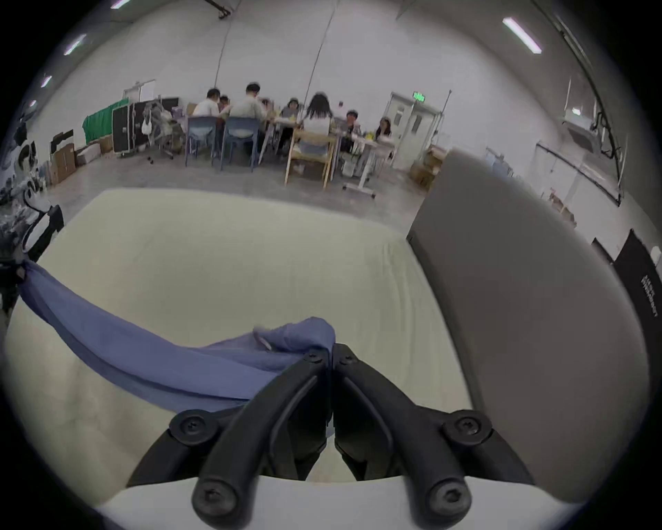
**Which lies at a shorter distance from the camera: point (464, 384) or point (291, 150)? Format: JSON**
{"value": "point (464, 384)"}

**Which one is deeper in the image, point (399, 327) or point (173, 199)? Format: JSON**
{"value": "point (173, 199)"}

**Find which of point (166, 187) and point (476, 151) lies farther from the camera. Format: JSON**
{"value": "point (476, 151)"}

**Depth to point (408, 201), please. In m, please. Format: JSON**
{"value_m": 3.22}

